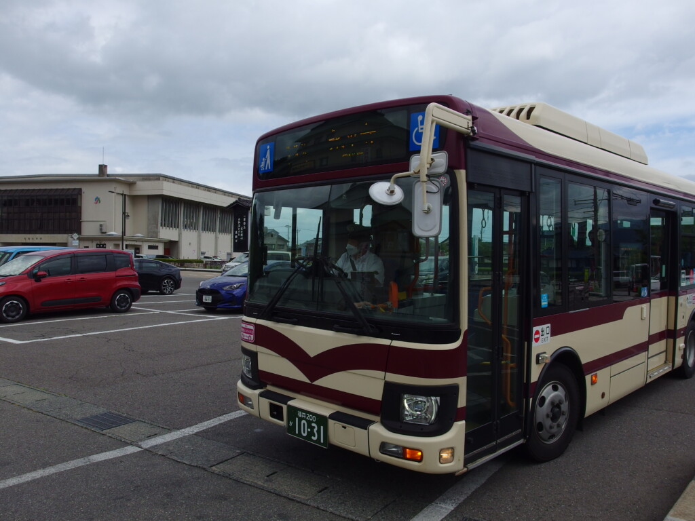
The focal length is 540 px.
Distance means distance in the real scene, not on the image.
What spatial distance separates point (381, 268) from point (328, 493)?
173 cm

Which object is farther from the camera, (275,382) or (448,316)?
(275,382)

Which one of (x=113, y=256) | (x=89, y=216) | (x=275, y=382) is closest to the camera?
(x=275, y=382)

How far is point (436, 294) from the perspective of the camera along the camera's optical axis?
3.57 meters

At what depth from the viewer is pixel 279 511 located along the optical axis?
3.73 m

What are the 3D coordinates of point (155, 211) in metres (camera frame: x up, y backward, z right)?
(6.76, -74.44, -26.32)

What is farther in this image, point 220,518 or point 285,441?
point 285,441

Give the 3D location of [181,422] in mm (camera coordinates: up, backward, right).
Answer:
(-1713, -5715, -1749)

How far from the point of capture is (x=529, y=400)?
425 centimetres

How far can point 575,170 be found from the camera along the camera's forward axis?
4.91 m

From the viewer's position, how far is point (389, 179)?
12.6 ft

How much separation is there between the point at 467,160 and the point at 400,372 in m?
1.49

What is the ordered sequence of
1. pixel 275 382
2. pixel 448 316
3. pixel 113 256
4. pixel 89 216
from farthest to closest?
1. pixel 89 216
2. pixel 113 256
3. pixel 275 382
4. pixel 448 316

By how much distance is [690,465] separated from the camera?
4.67m

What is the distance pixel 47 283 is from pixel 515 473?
1260 centimetres

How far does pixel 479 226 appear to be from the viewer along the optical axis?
3799mm

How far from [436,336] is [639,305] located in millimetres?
3667

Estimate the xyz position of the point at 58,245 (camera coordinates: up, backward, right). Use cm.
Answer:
(211, -7481, -3994)

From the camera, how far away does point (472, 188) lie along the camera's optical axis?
12.2ft

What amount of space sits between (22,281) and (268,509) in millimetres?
11801

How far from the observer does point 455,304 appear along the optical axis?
11.5 feet

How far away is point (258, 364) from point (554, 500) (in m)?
2.48

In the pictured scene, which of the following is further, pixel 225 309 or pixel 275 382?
pixel 225 309
